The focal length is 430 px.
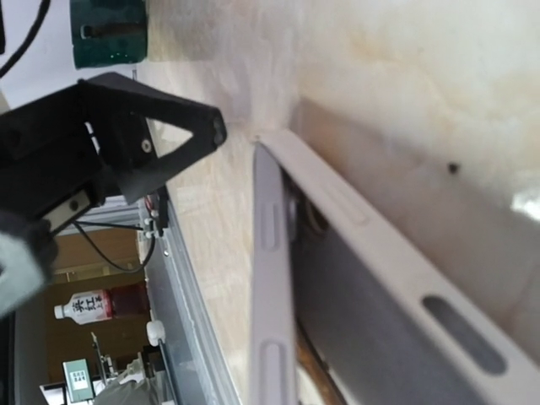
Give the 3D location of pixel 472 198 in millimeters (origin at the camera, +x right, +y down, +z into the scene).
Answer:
(39, -1, 77)

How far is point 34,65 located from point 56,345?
5708 mm

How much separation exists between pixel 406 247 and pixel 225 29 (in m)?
0.157

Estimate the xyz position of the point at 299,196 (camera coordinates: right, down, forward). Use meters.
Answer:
(0.009, -0.002, 0.111)

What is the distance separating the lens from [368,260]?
81 mm

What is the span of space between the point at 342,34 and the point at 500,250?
69 millimetres

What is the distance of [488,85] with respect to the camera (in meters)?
0.069

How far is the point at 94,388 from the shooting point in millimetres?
3369

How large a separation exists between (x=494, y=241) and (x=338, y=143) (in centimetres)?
5.7

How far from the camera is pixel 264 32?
15.8cm

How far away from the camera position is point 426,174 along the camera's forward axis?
0.088 metres

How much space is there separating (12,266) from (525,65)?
121 millimetres

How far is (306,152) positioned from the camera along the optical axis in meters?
0.118

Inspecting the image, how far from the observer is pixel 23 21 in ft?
1.827

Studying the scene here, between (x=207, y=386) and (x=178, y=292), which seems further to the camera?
(x=178, y=292)

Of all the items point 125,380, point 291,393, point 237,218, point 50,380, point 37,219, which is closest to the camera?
point 291,393

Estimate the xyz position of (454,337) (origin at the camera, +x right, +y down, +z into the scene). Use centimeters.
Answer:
(3.0, 2.1, 6.3)

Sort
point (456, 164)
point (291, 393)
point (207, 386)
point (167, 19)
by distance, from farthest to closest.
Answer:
point (207, 386) → point (167, 19) → point (456, 164) → point (291, 393)

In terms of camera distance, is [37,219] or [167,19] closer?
[37,219]

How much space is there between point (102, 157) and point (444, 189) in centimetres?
18.4

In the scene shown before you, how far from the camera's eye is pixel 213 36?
0.728 feet

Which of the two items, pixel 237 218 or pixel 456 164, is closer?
pixel 456 164

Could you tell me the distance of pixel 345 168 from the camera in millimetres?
119
